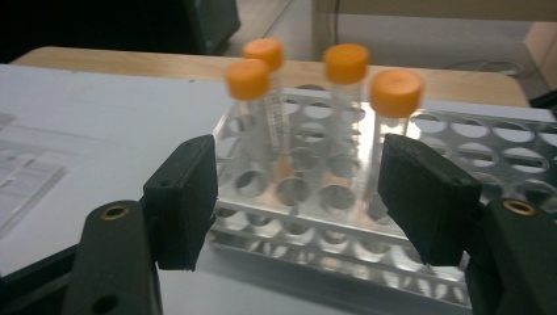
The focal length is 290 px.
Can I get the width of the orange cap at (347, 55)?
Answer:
Roughly 0.019 metres.
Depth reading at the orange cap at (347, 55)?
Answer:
Roughly 0.134 metres.
